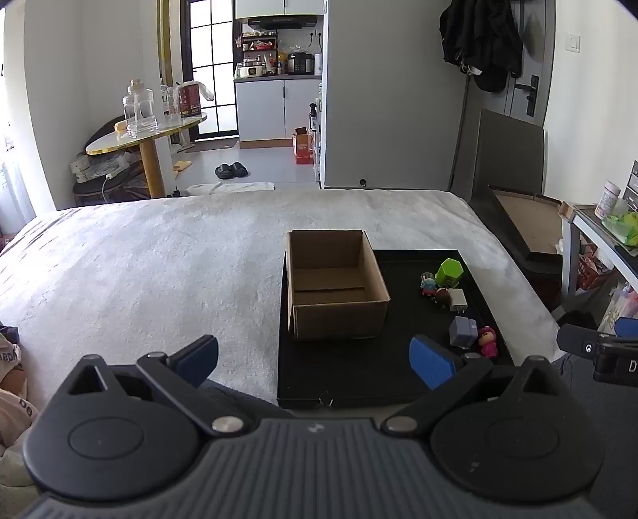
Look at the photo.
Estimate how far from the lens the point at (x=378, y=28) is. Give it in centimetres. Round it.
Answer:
126 centimetres
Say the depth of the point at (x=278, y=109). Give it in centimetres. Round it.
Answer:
258 centimetres
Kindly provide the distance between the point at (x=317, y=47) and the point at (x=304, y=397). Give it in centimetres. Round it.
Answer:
325 centimetres
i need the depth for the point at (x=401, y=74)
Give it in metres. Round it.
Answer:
1.45 metres
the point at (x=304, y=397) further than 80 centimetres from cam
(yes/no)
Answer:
no
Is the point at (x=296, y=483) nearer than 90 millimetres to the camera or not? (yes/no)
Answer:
yes
